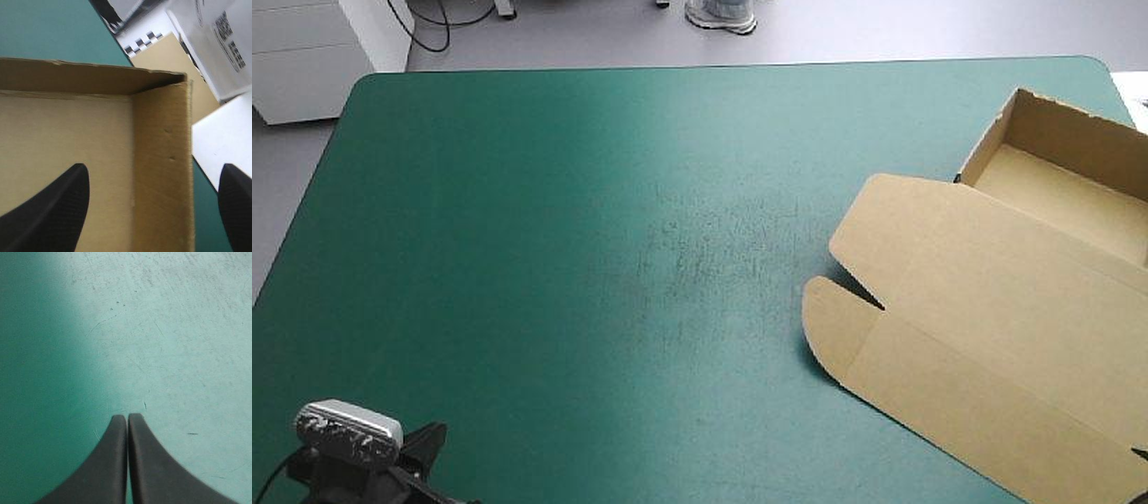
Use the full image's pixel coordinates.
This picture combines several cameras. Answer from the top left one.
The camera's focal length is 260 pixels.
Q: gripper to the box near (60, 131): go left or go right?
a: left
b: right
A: a
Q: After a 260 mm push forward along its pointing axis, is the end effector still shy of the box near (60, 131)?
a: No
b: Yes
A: a
